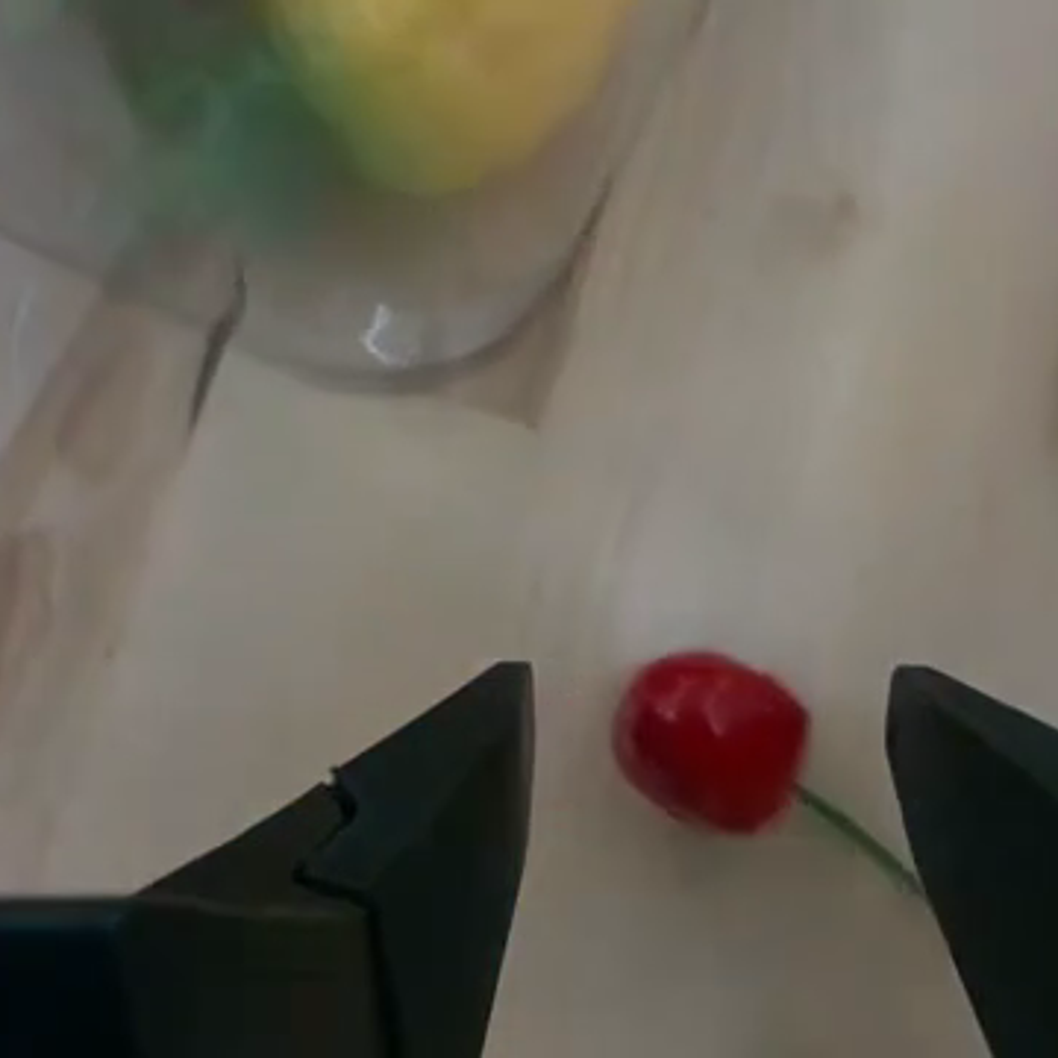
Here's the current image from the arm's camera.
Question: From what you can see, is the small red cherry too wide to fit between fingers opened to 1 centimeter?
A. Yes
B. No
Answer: A

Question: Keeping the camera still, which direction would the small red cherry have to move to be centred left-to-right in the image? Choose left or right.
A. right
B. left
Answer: B

